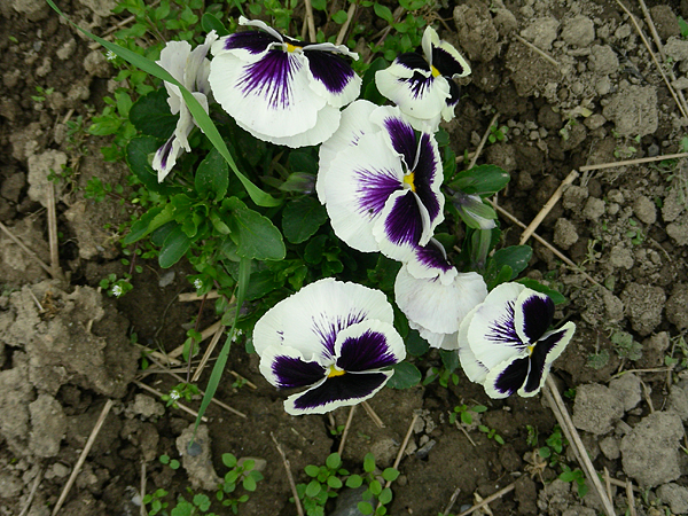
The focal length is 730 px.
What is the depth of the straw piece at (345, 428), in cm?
45.0
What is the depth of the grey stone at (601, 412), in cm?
44.3
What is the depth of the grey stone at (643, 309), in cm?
45.3
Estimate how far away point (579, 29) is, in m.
0.454
